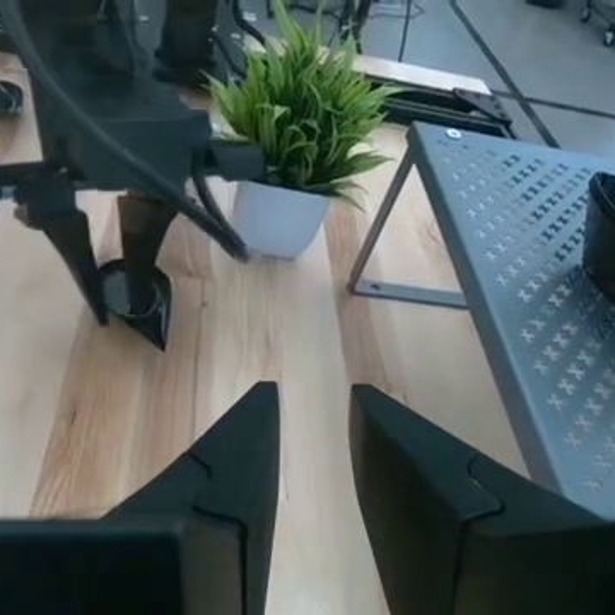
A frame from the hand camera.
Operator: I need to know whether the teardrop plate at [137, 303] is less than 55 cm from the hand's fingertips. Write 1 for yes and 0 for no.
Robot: 1
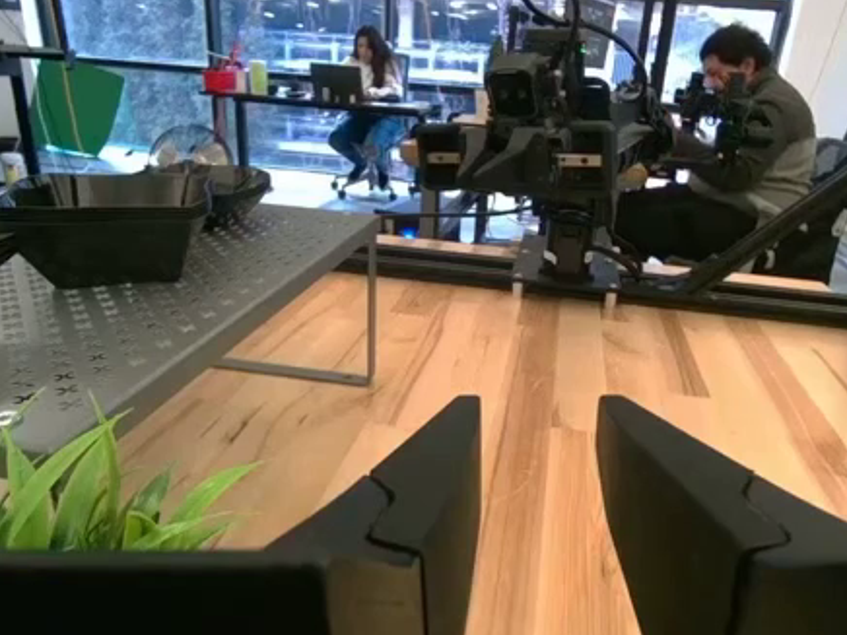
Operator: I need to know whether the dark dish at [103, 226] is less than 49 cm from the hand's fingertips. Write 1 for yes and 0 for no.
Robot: 1
